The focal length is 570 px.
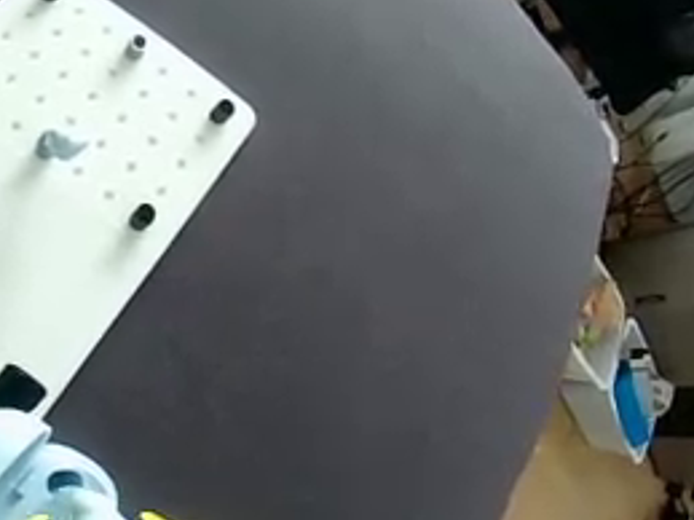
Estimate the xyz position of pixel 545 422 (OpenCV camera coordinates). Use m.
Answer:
(0.180, 0.126, 0.454)

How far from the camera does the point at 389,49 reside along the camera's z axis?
41.7 cm

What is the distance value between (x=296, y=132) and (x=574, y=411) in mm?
1535

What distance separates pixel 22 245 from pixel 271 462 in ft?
0.579

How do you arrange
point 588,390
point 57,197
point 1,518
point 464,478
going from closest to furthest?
point 1,518, point 57,197, point 464,478, point 588,390

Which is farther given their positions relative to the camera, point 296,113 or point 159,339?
point 296,113

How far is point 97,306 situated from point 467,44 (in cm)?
39.5

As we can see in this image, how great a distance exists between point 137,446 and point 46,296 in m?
0.088

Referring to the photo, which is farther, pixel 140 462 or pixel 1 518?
pixel 140 462

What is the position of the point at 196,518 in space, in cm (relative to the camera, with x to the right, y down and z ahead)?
(-7.1, 13.5, 26.7)

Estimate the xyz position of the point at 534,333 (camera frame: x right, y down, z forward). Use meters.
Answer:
(0.162, 0.055, 0.457)

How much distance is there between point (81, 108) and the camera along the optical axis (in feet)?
0.869

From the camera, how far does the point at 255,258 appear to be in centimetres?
31.3

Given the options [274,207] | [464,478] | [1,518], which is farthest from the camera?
[464,478]

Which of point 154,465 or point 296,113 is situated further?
point 296,113

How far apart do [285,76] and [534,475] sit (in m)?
1.465

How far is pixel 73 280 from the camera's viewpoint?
24.6cm

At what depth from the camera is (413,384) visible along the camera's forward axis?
367 mm

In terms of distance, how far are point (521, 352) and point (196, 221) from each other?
0.928 feet

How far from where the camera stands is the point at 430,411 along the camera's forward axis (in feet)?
1.224

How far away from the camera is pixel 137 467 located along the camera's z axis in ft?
0.833

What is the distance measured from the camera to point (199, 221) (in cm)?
29.7

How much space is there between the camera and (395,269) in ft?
1.222
